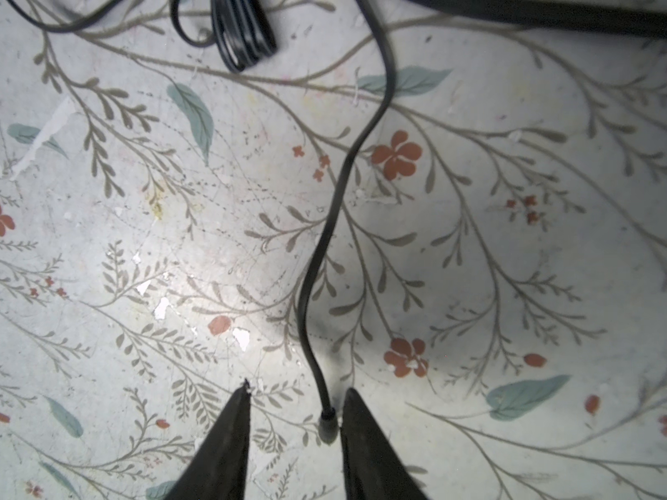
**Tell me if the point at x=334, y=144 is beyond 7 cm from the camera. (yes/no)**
Yes

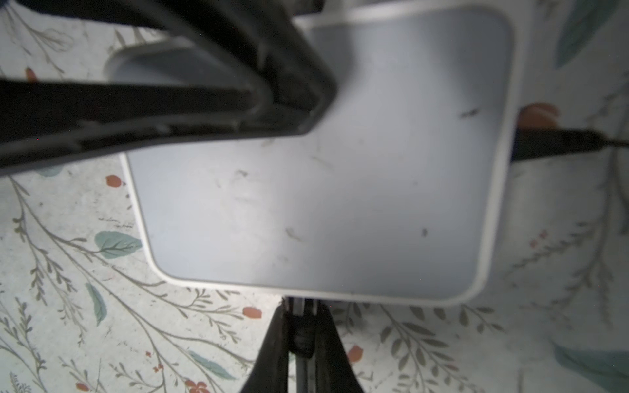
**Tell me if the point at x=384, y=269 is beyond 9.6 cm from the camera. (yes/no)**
No

